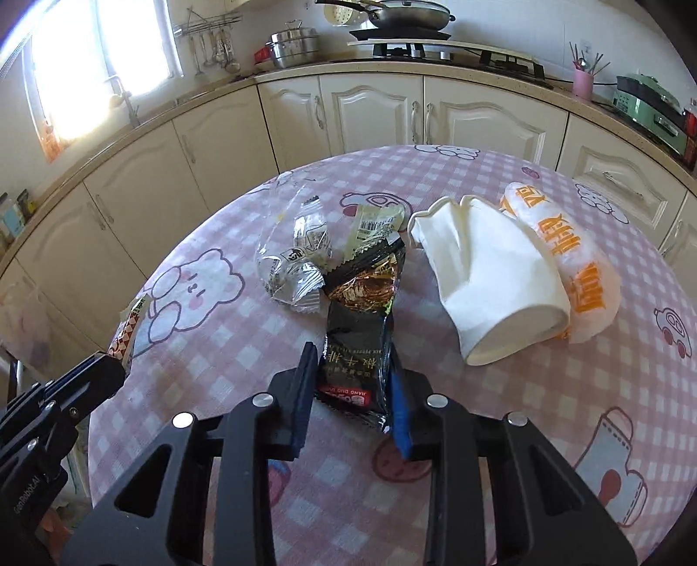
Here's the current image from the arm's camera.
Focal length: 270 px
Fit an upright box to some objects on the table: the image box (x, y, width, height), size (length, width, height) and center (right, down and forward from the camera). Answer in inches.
1. crumpled white paper cup: [408, 195, 162, 171]; [3.5, 2.0, 2.1]; [2.5, -0.1, 4.8] in

